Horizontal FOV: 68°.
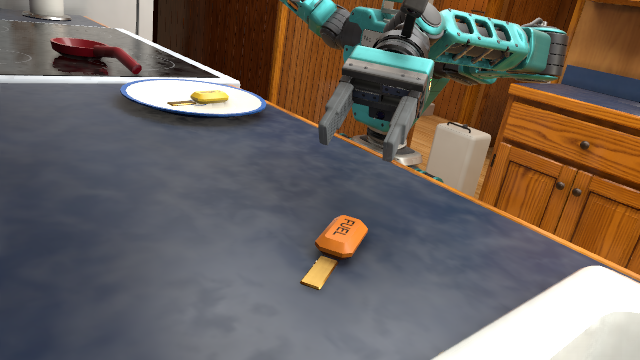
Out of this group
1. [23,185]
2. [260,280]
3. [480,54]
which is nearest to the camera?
[260,280]

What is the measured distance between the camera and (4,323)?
0.30 metres

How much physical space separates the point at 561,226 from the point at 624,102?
1.914 feet

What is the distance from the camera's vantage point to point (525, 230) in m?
0.56

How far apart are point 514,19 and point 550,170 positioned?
264.8 centimetres

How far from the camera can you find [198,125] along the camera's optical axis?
74.8 cm

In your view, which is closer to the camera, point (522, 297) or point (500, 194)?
point (522, 297)

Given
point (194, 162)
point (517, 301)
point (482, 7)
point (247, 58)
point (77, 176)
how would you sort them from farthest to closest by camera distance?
point (482, 7)
point (247, 58)
point (194, 162)
point (77, 176)
point (517, 301)

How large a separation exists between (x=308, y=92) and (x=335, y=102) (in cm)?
241.7

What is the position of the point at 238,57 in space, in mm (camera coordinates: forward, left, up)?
(2949, 505, 759)

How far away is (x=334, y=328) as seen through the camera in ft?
1.13

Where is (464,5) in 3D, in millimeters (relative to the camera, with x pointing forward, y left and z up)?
(5175, -1570, 1896)

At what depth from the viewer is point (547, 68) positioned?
0.76 m

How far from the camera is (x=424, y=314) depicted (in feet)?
1.24

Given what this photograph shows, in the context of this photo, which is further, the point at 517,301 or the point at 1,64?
the point at 1,64

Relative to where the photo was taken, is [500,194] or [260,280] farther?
[500,194]

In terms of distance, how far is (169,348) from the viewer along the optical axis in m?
0.30

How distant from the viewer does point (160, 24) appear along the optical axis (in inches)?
147.50

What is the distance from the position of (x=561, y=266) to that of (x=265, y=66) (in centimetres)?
243.8

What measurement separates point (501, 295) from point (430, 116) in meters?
5.31

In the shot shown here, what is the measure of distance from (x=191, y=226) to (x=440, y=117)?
540.8cm

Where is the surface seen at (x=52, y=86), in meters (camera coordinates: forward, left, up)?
(0.825, 0.464, 0.162)

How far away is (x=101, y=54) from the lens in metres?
1.01
